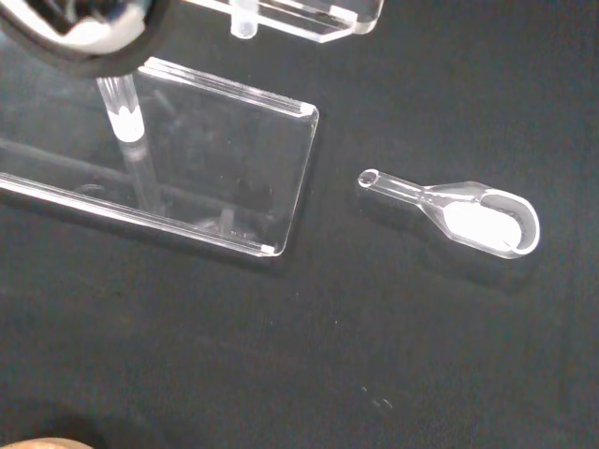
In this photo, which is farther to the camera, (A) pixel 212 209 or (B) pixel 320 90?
(B) pixel 320 90

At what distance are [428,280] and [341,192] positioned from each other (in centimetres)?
7.0

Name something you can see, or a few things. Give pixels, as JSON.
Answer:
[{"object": "clear scoop", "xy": [463, 210]}]

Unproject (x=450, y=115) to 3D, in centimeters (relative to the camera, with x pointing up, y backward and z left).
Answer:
(6.8, -35.6, -9.2)

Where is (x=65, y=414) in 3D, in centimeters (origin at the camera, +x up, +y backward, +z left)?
(-8.9, -27.2, 11.2)

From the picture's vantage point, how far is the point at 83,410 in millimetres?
273

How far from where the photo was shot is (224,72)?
341mm

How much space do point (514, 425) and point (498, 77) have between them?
8.36 inches

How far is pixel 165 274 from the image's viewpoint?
299 millimetres

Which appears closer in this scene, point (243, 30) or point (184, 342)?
point (243, 30)

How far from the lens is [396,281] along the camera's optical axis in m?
0.318

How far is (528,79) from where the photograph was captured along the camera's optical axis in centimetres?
37.4

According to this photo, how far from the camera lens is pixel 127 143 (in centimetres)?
31.6

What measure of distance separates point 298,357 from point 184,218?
96 mm

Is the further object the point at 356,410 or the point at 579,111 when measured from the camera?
the point at 579,111

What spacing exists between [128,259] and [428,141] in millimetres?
187

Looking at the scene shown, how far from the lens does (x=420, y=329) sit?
1.021ft

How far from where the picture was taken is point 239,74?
342 mm
